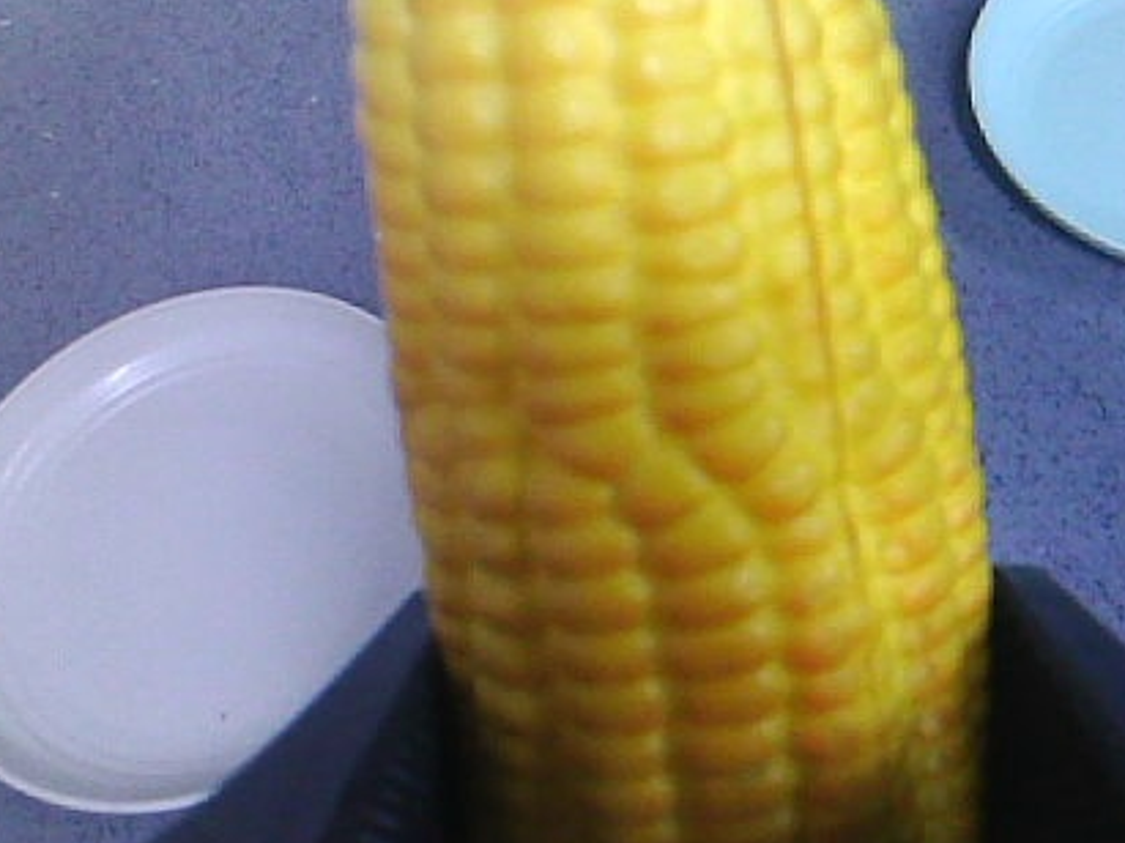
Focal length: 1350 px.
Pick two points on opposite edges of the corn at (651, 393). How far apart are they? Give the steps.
Real size ≈ 4.1 cm
Endpoints: (405, 428), (961, 350)
Size in the image = sqrt((961 - 405)^2 + (428 - 350)^2) = 561 px
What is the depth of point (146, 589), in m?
0.461
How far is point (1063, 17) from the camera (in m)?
0.576
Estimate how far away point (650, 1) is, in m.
0.084
